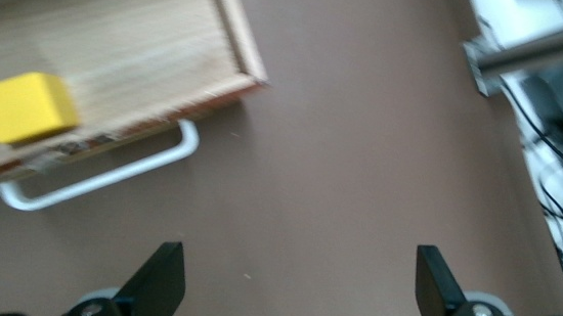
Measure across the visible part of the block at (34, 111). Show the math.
Physical span: about 5.6 cm
Edges: (23, 74), (42, 138)
Span in the image = sqrt((42 - 23)^2 + (138 - 74)^2) = 67 px
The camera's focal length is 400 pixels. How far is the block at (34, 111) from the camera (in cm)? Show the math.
Distance = focal length * physical span / span in the image = 400 * 5.6 / 67 = 33.4 cm
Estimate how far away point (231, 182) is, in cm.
53.0
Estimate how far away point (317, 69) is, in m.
0.566
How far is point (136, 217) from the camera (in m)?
0.501
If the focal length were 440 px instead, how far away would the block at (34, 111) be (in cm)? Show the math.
Distance = focal length * physical span / span in the image = 440 * 5.6 / 67 = 36.8 cm
